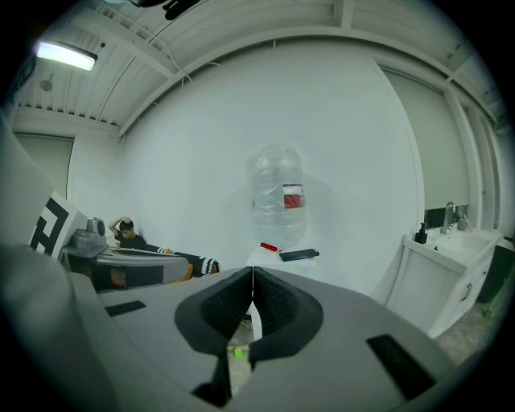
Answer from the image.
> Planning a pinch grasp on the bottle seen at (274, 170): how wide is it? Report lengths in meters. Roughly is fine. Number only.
0.22
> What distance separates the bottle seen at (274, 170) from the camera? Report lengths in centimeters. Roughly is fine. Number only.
49
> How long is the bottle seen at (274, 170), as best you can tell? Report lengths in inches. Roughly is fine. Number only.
18
